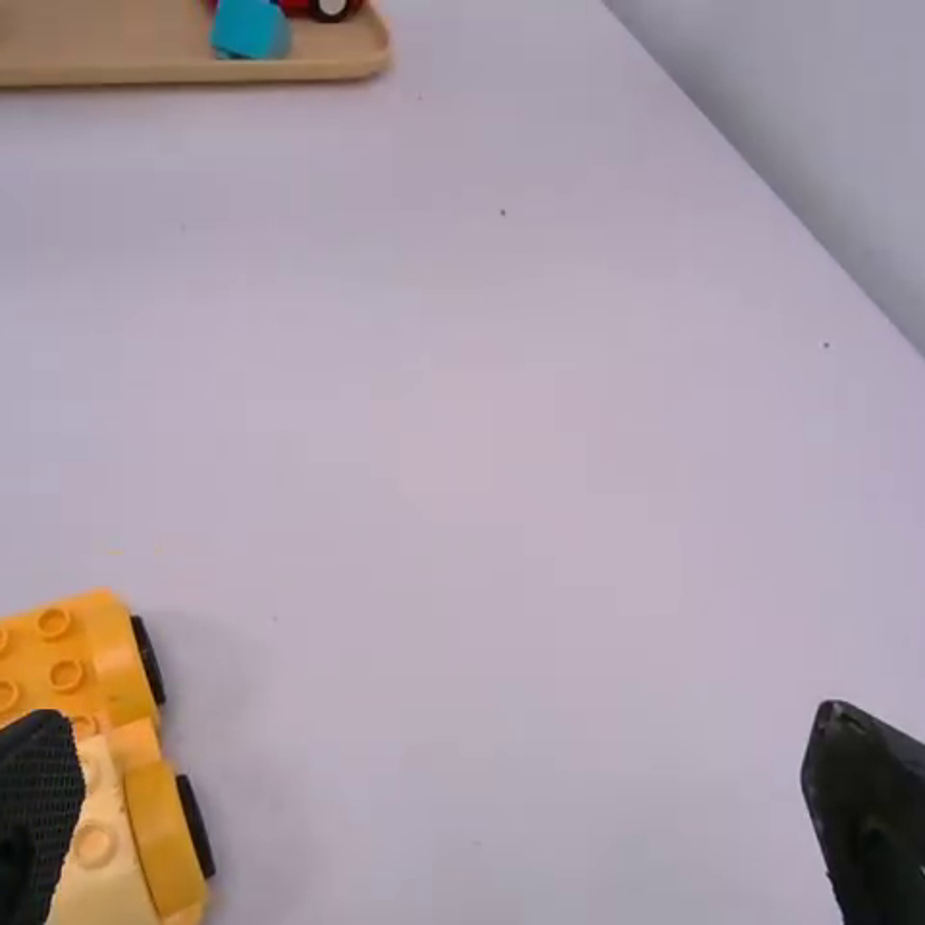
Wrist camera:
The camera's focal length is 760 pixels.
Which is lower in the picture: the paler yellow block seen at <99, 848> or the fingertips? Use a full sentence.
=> The paler yellow block seen at <99, 848> is lower in the picture.
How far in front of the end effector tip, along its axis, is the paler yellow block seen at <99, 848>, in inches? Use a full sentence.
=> Along where the gripper points, the separation between its tips and the paler yellow block seen at <99, 848> is 1.7 in.
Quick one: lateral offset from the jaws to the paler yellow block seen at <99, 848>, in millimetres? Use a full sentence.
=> Compared with the fingertips, the paler yellow block seen at <99, 848> sits off to the side by 76 mm left.
